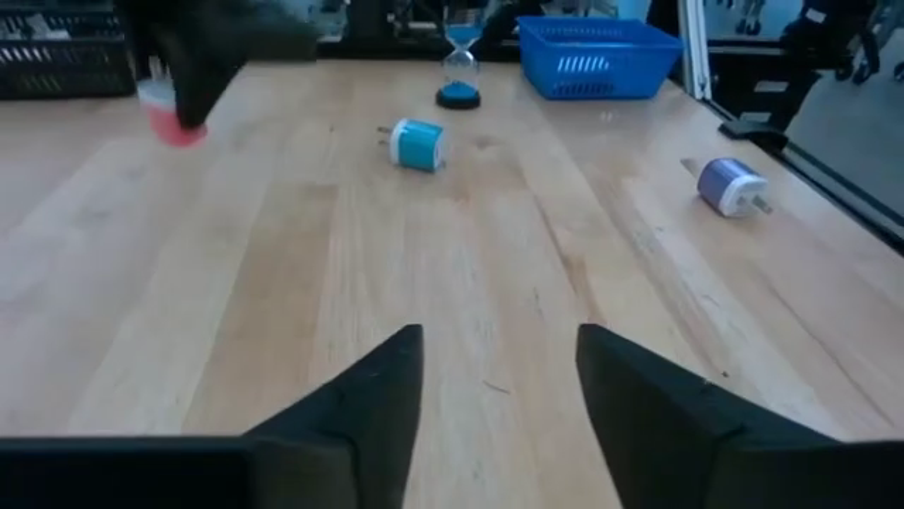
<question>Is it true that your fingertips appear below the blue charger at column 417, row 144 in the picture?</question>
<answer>yes</answer>
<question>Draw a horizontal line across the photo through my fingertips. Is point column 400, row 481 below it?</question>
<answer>yes</answer>
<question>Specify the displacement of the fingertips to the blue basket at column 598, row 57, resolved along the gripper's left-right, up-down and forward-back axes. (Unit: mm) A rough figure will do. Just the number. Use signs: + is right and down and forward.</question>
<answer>(129, -90, 393)</answer>
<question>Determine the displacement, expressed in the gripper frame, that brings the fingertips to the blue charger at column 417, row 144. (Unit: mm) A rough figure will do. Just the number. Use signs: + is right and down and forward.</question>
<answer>(-39, -20, 248)</answer>
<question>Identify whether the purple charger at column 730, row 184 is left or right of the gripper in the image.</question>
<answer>right</answer>
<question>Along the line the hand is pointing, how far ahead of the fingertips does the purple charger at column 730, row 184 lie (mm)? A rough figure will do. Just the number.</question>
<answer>214</answer>
